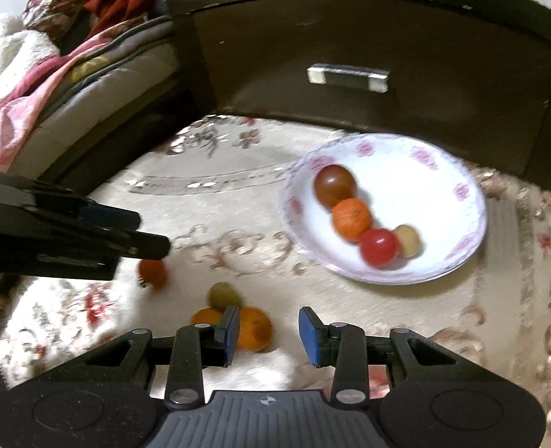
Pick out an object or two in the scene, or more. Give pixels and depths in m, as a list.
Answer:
- greenish fruit (223, 295): 0.199 m
- small tan fruit (408, 239): 0.192 m

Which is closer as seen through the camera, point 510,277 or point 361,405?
point 361,405

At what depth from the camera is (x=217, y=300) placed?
198 mm

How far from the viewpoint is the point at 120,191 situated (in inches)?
13.27

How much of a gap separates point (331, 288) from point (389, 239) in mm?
59

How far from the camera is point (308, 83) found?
31.7 centimetres

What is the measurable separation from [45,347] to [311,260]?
287 millimetres

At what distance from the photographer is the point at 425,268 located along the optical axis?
0.186 metres

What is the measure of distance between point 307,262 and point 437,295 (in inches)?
4.30

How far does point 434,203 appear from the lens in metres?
0.233

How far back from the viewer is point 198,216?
289 millimetres

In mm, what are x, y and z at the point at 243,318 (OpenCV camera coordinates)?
(-21, 62, 181)

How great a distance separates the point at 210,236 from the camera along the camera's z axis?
0.268 m

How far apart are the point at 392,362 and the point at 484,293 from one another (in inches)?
6.50

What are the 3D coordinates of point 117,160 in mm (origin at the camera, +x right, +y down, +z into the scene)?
(-230, -96, 364)

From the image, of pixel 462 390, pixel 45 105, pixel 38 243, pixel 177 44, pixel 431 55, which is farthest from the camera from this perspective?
pixel 177 44

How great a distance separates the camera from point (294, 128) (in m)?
0.358

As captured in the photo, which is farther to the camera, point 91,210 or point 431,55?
point 431,55
